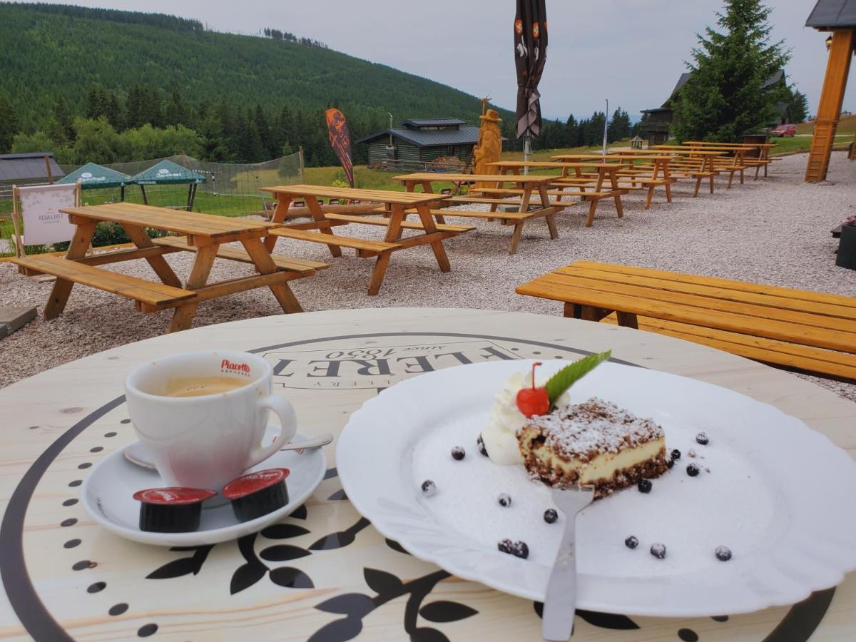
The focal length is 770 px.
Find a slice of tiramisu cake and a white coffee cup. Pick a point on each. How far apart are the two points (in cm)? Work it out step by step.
Slice of tiramisu cake: at (592, 446), depth: about 46.4 cm
White coffee cup: at (205, 419), depth: about 43.1 cm
Gap across the image: about 22.3 cm
Depth gap = 46.4 - 43.1 = 3.3 cm
Distance = sqrt(gap across the image^2 + depth gap^2) = sqrt(22.3^2 + 3.3^2) = 22.5 cm
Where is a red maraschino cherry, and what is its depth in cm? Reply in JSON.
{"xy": [533, 398], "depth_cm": 50.7}
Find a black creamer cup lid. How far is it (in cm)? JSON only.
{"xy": [174, 496], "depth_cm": 44.1}
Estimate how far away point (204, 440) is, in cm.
43.6
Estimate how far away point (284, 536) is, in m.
0.451
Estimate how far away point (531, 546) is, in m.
0.416
